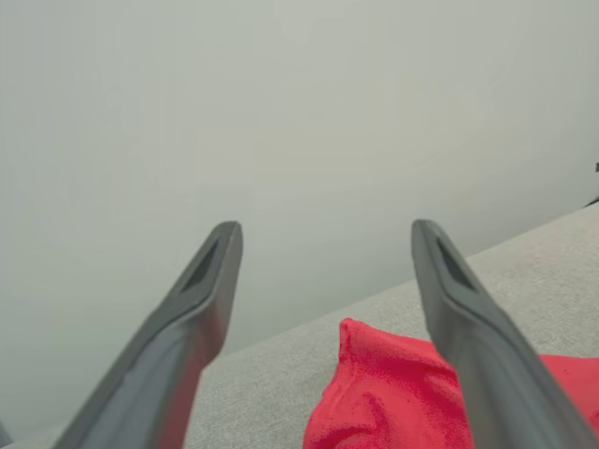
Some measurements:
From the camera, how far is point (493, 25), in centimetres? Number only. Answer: 63.8
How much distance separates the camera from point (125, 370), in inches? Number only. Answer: 2.6
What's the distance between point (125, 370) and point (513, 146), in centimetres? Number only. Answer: 80.4
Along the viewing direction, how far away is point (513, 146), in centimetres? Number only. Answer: 74.0
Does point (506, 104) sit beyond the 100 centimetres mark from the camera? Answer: No
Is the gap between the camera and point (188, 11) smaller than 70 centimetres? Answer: Yes
